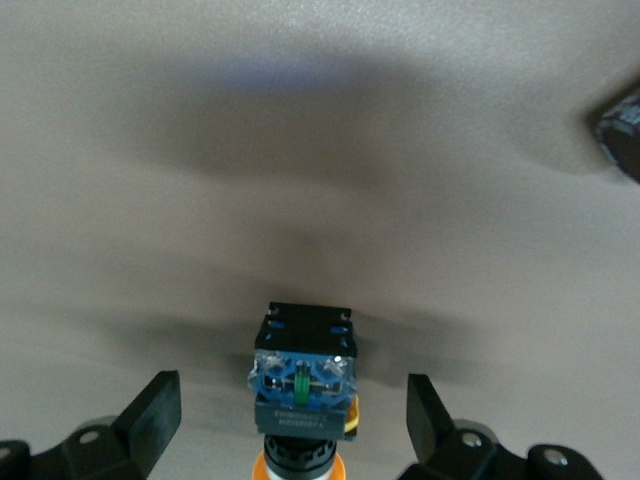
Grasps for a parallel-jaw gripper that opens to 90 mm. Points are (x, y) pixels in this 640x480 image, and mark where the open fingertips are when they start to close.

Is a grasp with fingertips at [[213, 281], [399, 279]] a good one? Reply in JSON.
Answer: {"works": false, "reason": "misses"}

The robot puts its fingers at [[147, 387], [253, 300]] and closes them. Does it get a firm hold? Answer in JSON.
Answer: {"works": false, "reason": "slips"}

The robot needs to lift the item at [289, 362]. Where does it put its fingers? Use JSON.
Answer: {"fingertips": [[231, 358], [386, 367]]}

